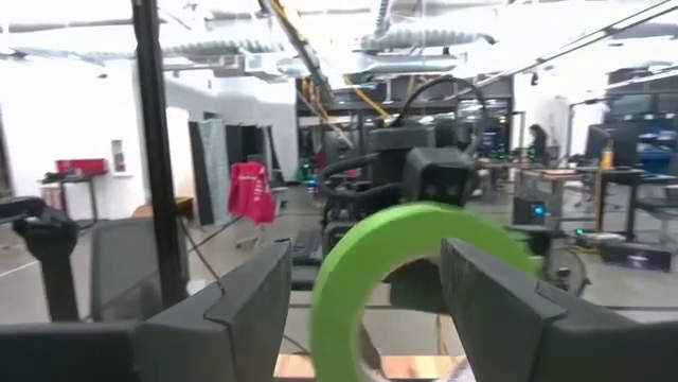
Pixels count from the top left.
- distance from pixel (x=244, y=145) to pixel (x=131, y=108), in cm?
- 176.2 centimeters
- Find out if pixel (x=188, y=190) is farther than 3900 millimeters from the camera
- yes
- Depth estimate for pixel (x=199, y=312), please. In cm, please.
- 6.0 centimeters
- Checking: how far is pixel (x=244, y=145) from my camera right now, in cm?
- 585.4 centimeters
